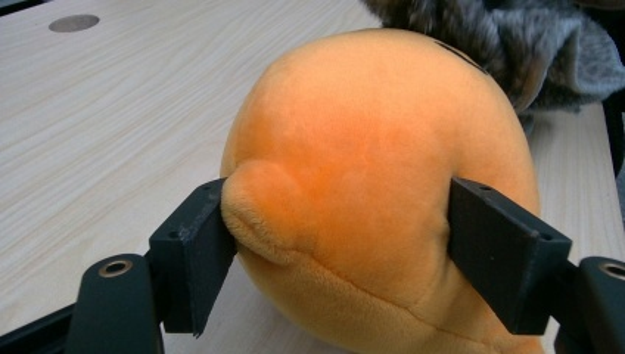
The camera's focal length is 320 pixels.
Looking at point (224, 319) and point (367, 89), the camera sits closer to point (367, 89).
Comparing point (572, 311) and point (67, 158), the more distant object is point (67, 158).
In camera coordinates, point (332, 205) has a depth of 0.081 m.
Between point (227, 303) and point (360, 130), the one closer to the camera is point (360, 130).
Straight-line distance, point (367, 89) to point (224, 319): 0.118 m.
The distance of point (67, 158) from point (227, 303) is about 0.154 m.
Point (572, 311) and point (360, 130) sit about 0.058 m from each other.
